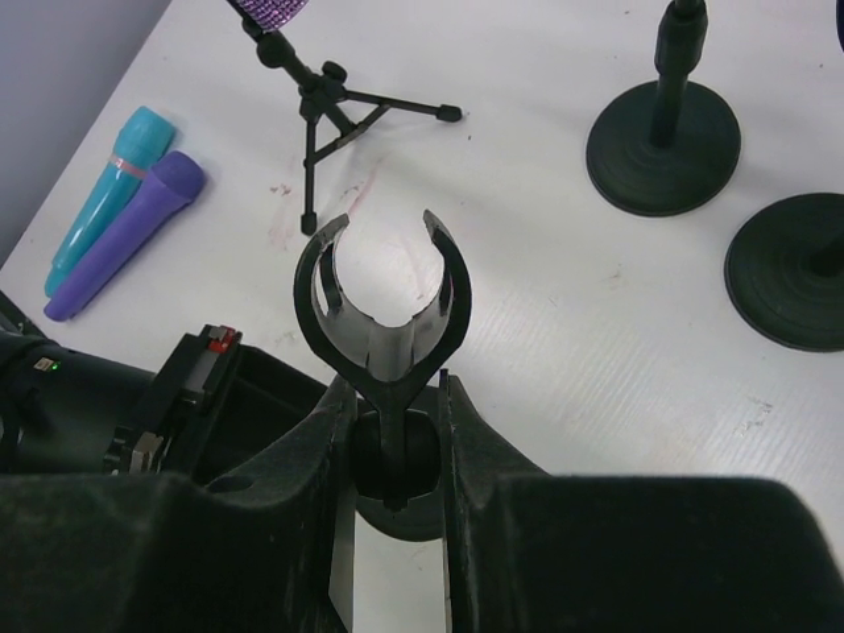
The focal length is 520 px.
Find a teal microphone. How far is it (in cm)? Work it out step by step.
Location: (148, 132)
Opposite edges: (45, 287), (159, 116)
Span in the image = sqrt((159 - 45)^2 + (287 - 116)^2) = 206 px
Actual span ≈ 22.8 cm
Depth = focal length * actual span / span in the image = 520 * 22.8 / 206 = 57.6 cm
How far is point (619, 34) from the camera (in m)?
0.436
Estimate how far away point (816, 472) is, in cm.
33.3
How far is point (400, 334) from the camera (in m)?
0.150
